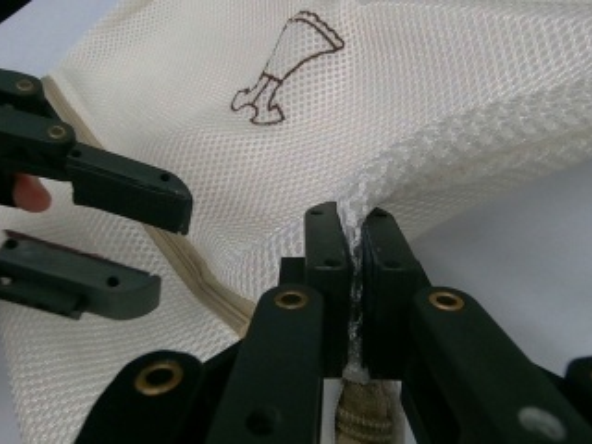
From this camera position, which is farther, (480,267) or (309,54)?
(309,54)

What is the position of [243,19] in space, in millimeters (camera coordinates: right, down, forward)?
(-36, -140, 277)

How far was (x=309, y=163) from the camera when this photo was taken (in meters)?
0.208

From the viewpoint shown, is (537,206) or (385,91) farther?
(385,91)

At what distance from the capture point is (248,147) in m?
0.220

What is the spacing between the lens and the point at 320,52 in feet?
0.738

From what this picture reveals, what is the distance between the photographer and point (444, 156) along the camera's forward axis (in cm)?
11.3

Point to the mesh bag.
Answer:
[476,102]

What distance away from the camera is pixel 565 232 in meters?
0.155

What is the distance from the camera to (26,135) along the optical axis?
129mm

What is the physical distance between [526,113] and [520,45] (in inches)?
3.12

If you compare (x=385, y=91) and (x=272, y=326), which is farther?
(x=385, y=91)

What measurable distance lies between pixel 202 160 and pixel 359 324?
0.530 ft

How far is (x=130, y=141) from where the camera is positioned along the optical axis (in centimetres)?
26.1

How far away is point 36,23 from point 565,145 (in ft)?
1.598

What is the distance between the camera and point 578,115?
0.388 ft

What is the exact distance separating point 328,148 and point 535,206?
0.100m

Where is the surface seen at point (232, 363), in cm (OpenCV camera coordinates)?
(-1.1, 2.4, 6.8)
